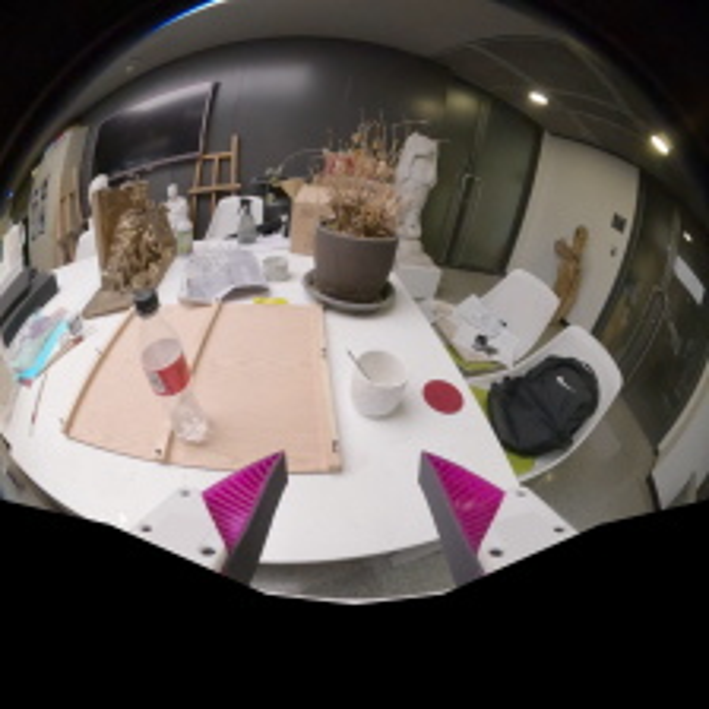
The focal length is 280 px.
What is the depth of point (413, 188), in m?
2.065
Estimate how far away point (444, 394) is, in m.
0.539
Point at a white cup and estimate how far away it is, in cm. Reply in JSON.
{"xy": [375, 394], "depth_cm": 42.5}
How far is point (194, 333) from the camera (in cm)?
56.1
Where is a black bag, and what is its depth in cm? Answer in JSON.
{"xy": [536, 413], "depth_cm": 78.4}
